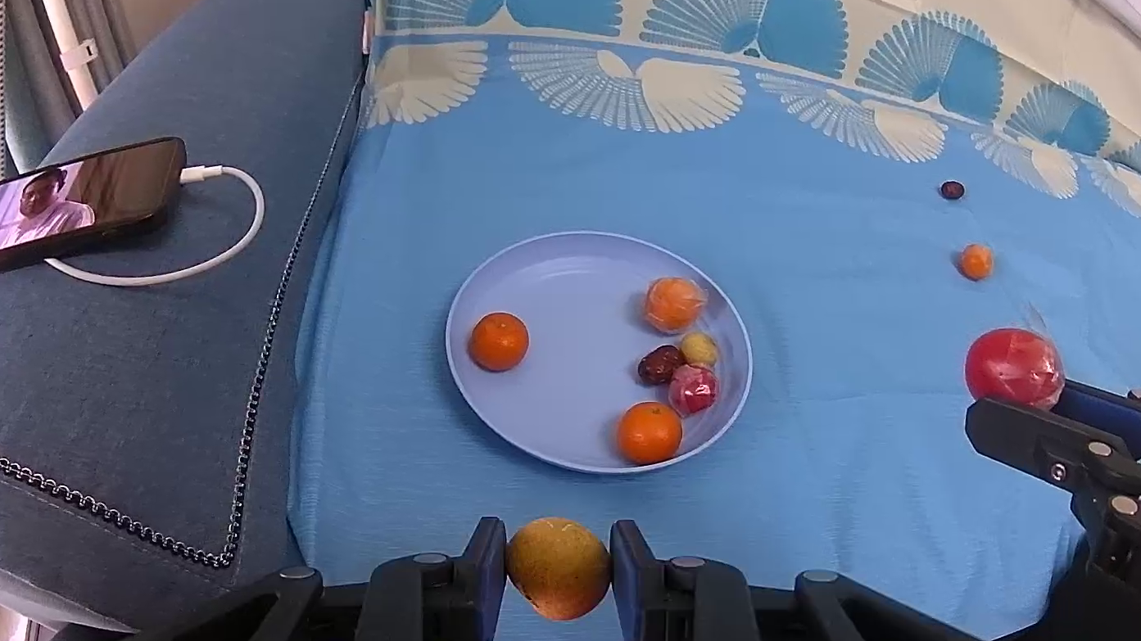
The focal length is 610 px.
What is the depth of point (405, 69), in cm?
60.2
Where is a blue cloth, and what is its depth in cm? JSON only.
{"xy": [848, 465], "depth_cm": 37.3}
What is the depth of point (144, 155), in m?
0.256
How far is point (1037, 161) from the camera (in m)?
0.661
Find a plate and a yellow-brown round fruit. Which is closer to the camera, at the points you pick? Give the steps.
Plate: pixel (576, 287), depth ≈ 43.9 cm
Yellow-brown round fruit: pixel (558, 561), depth ≈ 13.0 cm
Comparison: 13.0 < 43.9
Answer: yellow-brown round fruit
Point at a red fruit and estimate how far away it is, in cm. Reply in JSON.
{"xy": [1012, 365], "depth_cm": 14.7}
